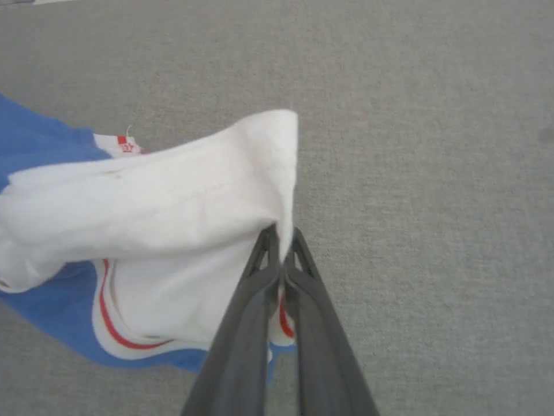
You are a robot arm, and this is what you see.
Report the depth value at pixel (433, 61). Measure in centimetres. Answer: 19.4 centimetres.
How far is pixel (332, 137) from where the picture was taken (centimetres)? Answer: 17.4 centimetres.
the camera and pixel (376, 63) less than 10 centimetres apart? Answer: No.
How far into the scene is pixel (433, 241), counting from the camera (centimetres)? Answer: 15.0 centimetres.
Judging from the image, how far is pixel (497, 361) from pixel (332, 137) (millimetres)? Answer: 140 millimetres.
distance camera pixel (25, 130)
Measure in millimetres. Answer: 145 millimetres.
